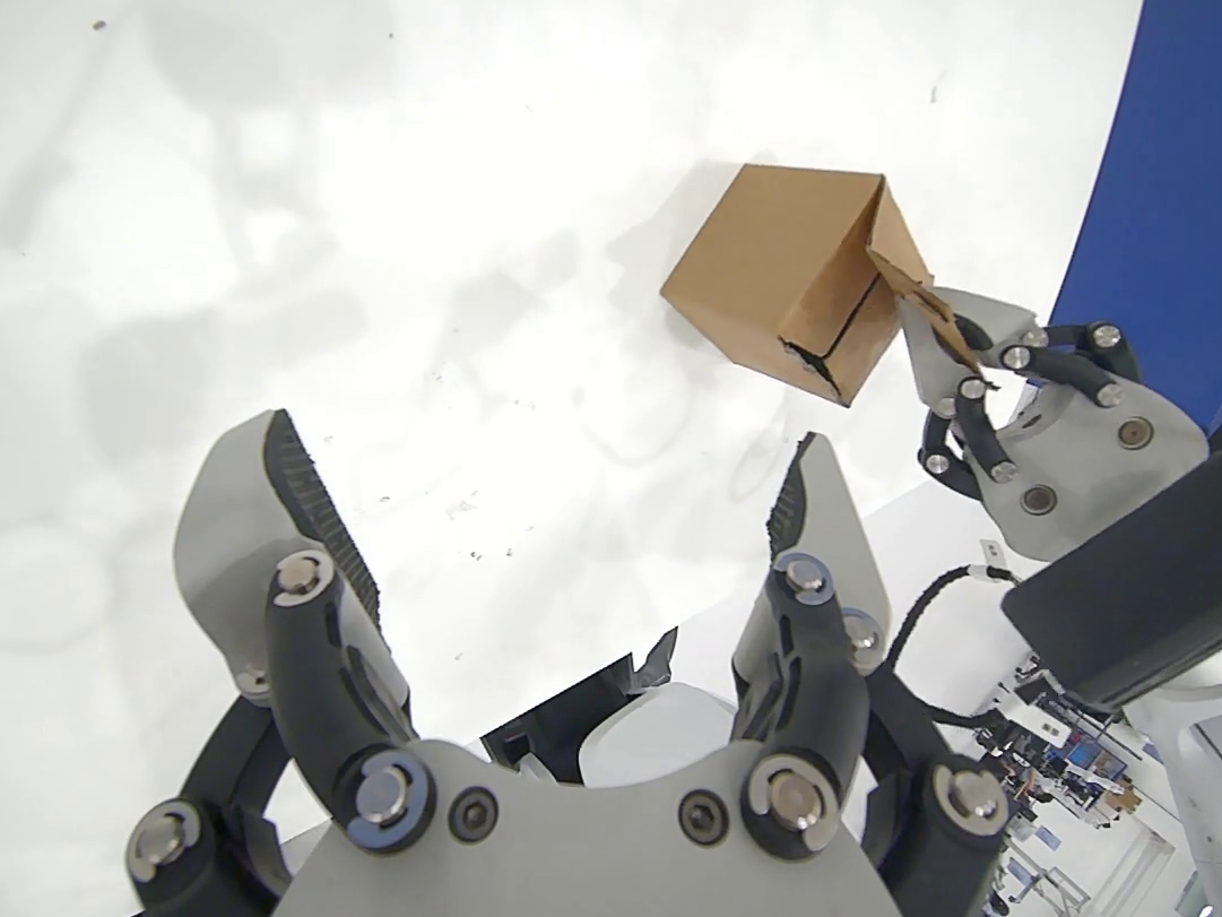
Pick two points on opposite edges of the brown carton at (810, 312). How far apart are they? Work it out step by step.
Physical size ≈ 13.1 cm
Endpoints: (740, 168), (853, 400)
Size in pixels = √((853 - 740)² + (400 - 168)²) = 258 px
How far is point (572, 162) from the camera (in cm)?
23.3
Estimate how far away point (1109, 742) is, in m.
5.210
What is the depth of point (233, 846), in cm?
6.8
